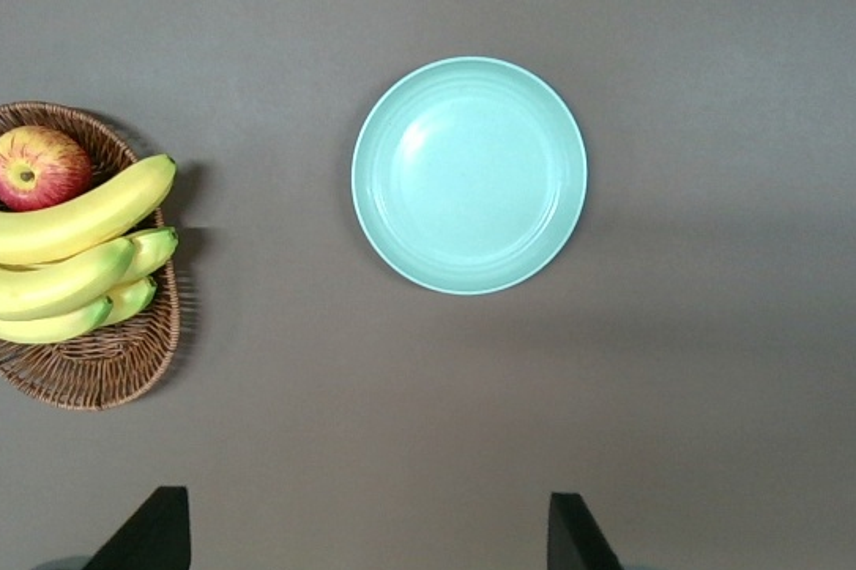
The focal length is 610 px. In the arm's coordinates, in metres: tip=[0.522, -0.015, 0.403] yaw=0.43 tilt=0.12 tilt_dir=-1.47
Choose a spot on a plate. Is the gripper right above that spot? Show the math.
Plate: pixel (470, 173)
Where the gripper would land: (414, 280)
Error right in the picture ≈ 0.049 m
Error up in the picture ≈ 0.091 m
Picture right, in the arm's axes = (cos(yaw), sin(yaw)) = (cos(0.43), sin(0.43)) = (0.909, 0.417)
Picture up, in the arm's axes = (-sin(yaw), cos(yaw)) = (-0.417, 0.909)
Move = error right × picture right + error up × picture up = 0.049 × (0.909, 0.417) + 0.091 × (-0.417, 0.909) = (0.007, 0.103) m
Goal = tip + move = (0.522, -0.015) + (0.007, 0.103) = (0.529, 0.088) m
Length of the move = √(0.007² + 0.103²) = 0.103 m
Lined up (within 0.02 m)? 0.103 ≥ 0.02, so no
